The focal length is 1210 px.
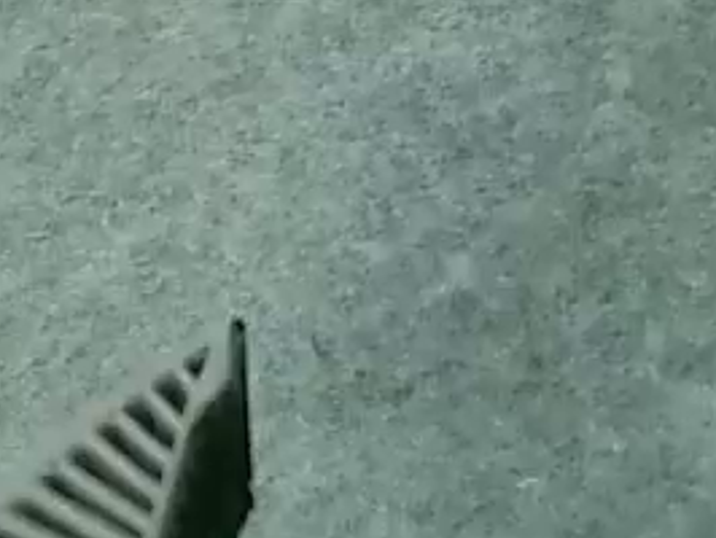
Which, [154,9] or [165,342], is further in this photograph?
[154,9]

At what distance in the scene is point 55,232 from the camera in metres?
0.339

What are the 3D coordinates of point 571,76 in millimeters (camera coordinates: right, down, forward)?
(58, -52, 324)

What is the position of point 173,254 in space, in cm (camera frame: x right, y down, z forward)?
(-4.9, -0.4, 32.6)

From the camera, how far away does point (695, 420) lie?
273 mm

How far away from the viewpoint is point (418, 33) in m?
0.342

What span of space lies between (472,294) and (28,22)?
0.578ft

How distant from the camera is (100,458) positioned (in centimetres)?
10.1

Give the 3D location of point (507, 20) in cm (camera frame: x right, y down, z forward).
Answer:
(4.2, -7.0, 33.8)

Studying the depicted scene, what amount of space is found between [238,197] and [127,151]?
0.130ft

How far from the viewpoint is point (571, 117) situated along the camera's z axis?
31.8 cm

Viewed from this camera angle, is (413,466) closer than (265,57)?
Yes

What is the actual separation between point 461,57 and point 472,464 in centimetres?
11.6

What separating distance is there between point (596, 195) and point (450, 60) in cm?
6.0

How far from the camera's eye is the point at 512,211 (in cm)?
30.8

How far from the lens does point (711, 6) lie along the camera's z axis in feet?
1.063

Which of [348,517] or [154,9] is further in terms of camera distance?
[154,9]

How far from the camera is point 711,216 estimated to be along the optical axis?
0.295 m

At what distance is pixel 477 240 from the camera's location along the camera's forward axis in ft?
1.008

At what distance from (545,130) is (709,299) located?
0.209ft

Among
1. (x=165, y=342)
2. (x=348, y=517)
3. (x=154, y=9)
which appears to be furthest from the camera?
(x=154, y=9)

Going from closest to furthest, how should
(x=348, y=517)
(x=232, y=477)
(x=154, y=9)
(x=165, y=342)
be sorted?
(x=232, y=477) → (x=348, y=517) → (x=165, y=342) → (x=154, y=9)

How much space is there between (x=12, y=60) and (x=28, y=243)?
6.9 centimetres
